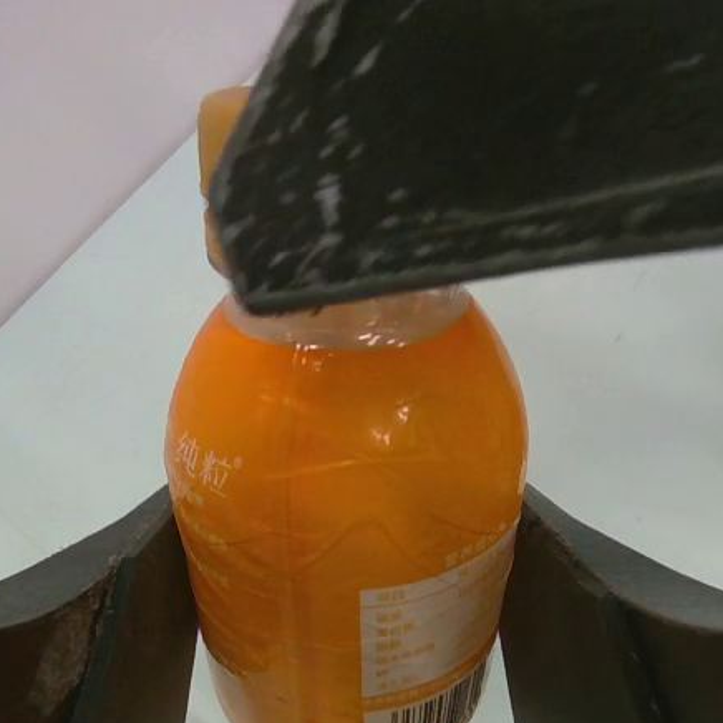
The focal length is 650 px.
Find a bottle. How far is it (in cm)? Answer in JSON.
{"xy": [349, 438], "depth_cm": 8.7}
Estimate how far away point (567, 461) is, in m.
0.460
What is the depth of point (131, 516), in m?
0.108
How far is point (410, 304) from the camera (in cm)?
8.4
